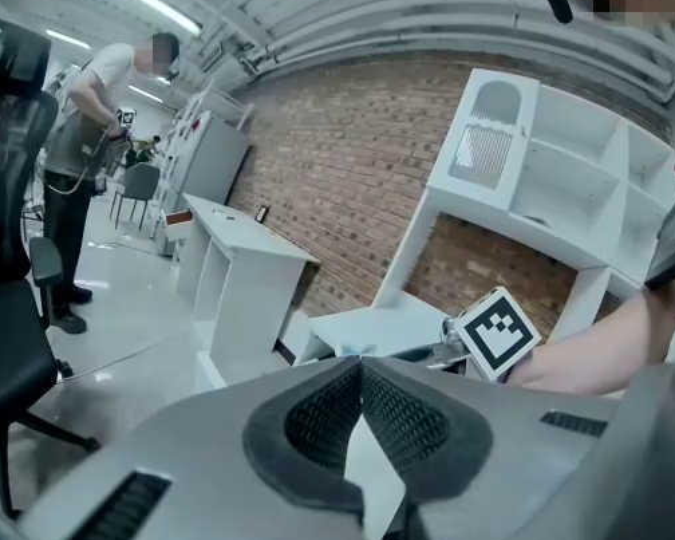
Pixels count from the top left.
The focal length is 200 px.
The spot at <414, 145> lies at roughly 1.01 m from the camera.
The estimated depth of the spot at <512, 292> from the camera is 0.71 m.
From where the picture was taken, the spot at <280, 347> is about 1.41 m away.
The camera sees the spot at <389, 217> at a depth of 1.08 m.
